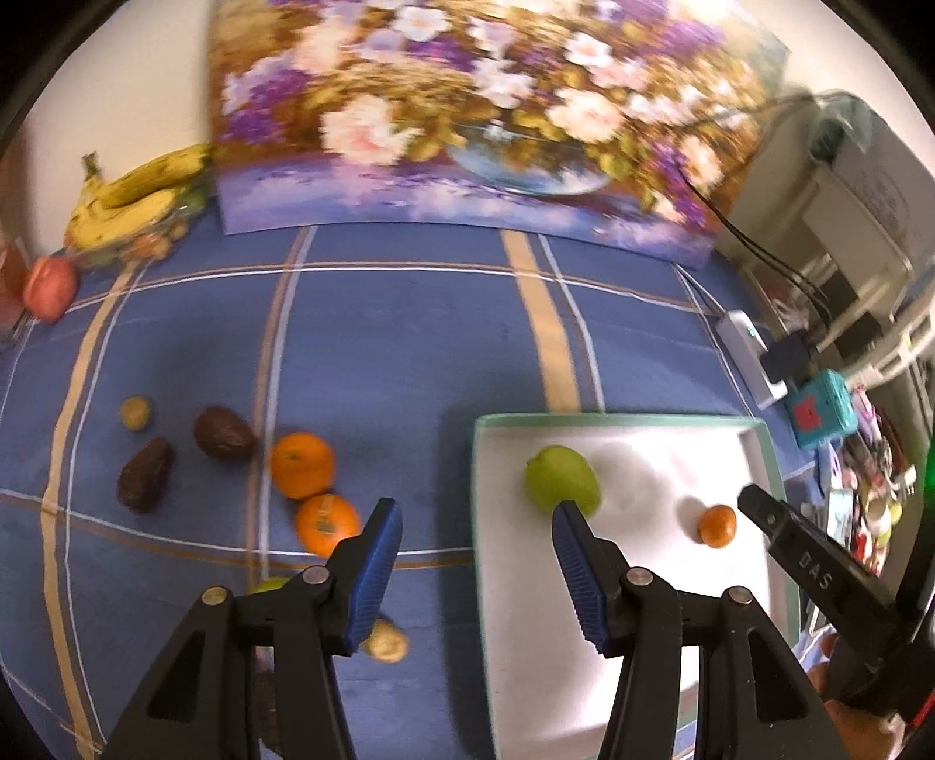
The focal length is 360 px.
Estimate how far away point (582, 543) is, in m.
0.088
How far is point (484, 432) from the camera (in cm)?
21.3
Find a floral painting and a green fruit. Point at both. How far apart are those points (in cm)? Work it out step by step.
Floral painting: at (556, 117), depth ≈ 23.7 cm
Green fruit: at (560, 476), depth ≈ 19.4 cm
Difference across the image ≈ 30.4 cm
Depth difference = 23.7 − 19.4 = 4.3 cm
Distance = √(difference across the image² + depth difference²) = √(30.4² + 4.3²) = 30.7 cm
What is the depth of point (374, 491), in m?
0.202
